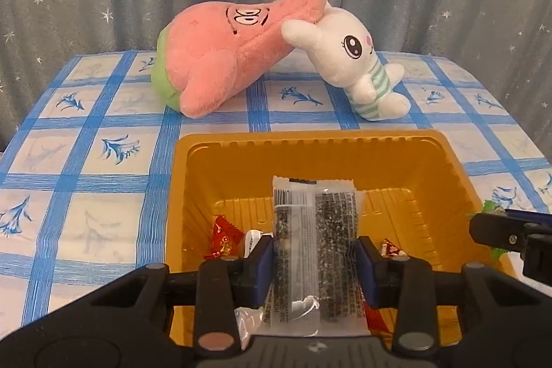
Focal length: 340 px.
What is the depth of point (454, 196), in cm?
31.3
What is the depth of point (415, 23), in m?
0.679
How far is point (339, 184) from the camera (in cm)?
16.6
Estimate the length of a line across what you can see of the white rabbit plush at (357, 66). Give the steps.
Physical size: about 15.8 cm
Opposite edges: (315, 23), (405, 114)
Size in the image = sqrt((405 - 315)^2 + (114 - 23)^2) = 128 px
